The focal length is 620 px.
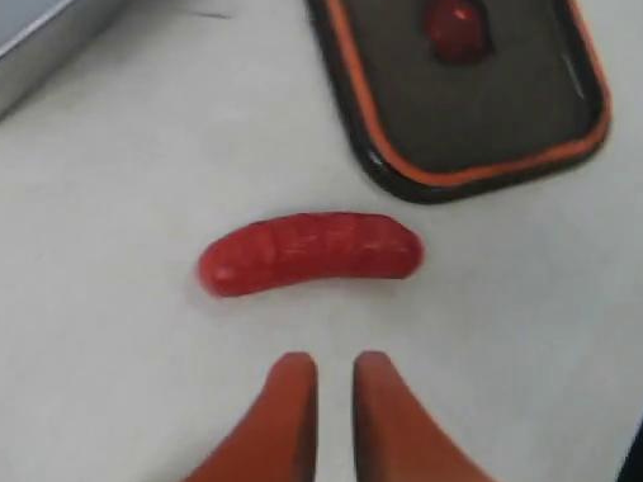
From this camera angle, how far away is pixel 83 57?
0.26 meters

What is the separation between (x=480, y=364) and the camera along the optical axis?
28.3cm

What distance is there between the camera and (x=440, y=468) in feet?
0.26

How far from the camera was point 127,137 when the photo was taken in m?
0.26

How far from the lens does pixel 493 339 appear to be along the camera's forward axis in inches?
11.36

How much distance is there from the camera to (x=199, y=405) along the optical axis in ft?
0.79

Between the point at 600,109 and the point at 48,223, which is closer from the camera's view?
the point at 48,223

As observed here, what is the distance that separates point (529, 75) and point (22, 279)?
0.871ft

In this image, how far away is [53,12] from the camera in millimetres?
197

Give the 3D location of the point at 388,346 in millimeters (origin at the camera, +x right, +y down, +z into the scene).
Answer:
(29, 46, 271)

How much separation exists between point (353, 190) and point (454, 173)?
4.9 cm

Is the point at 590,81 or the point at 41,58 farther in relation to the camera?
the point at 590,81

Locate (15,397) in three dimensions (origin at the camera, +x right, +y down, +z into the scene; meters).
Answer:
(-0.107, 0.055, 0.223)

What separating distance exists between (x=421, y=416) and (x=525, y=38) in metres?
0.30

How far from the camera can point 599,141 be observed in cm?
32.6

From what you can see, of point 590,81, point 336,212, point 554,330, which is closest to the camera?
point 336,212

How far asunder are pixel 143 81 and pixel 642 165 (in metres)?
0.27

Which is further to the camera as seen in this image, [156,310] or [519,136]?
[519,136]

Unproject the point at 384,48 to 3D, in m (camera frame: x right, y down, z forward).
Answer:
(0.032, -0.096, 0.311)

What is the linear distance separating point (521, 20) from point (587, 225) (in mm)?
118

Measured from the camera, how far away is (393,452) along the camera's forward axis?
0.08 m

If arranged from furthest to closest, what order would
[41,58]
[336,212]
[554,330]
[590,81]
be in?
[590,81] → [554,330] → [336,212] → [41,58]

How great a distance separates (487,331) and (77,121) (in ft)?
0.66
